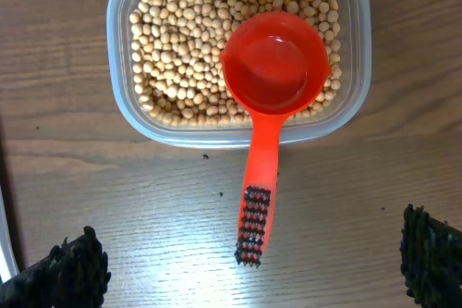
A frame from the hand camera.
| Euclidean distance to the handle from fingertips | 9 centimetres |
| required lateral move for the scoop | right |
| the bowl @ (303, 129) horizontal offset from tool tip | right by 4 centimetres |
